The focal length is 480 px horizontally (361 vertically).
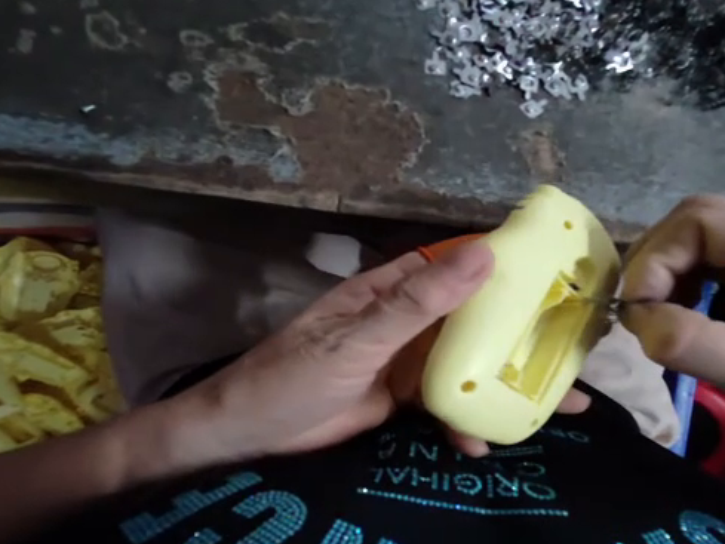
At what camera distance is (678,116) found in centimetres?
22.6

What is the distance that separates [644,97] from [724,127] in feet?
0.148

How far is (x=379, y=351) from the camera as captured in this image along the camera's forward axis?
144 mm

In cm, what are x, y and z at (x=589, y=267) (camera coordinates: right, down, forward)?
(8.2, -0.3, 16.2)

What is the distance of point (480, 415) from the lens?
0.432 feet

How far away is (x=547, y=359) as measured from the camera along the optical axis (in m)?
0.153

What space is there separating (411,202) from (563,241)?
8.5cm

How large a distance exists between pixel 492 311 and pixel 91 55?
225 millimetres

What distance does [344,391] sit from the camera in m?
0.151

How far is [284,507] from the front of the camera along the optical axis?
130mm

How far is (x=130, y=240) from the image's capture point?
1.305 ft

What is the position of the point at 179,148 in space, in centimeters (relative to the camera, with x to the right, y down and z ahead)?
(-7.5, -6.8, 23.2)

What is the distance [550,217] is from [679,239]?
0.042 meters

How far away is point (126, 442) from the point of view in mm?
167

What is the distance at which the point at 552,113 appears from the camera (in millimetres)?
229

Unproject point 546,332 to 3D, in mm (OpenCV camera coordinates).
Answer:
(67, 28, 163)

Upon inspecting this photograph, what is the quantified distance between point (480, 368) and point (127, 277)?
12.65 inches
